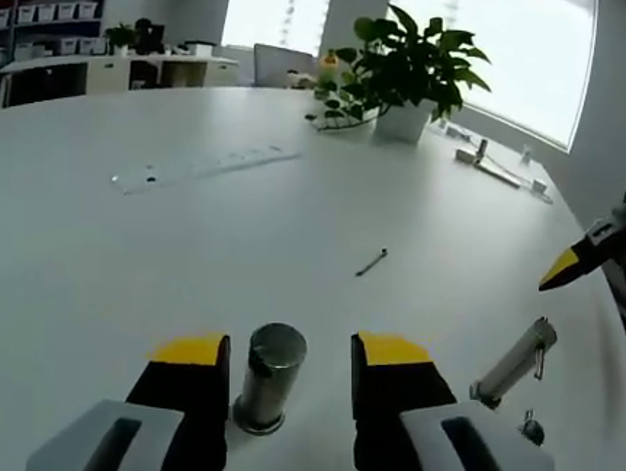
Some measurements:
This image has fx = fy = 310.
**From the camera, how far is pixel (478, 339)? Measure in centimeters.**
20.9

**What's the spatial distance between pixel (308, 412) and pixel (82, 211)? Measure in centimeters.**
24.9

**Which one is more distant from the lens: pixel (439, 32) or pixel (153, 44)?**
pixel (153, 44)

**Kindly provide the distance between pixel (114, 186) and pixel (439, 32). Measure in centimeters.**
81.3

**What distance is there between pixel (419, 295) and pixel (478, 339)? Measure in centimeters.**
6.4

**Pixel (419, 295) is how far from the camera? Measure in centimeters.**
24.3

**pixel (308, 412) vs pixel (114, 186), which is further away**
pixel (114, 186)

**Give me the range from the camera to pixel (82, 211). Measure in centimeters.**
22.2

